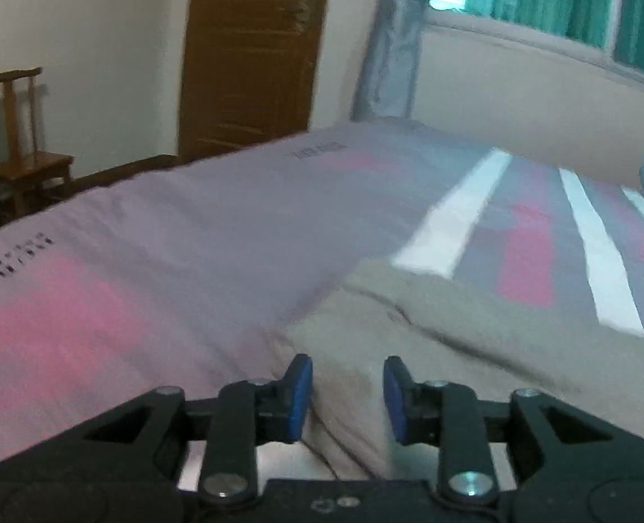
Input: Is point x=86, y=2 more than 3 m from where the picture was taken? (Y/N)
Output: N
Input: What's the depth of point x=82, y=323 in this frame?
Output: Point x=82, y=323 sits about 0.23 m away.
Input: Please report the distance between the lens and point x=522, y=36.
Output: Roughly 1.26 m from the viewpoint.
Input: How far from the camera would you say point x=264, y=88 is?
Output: Close to 1.51 m.
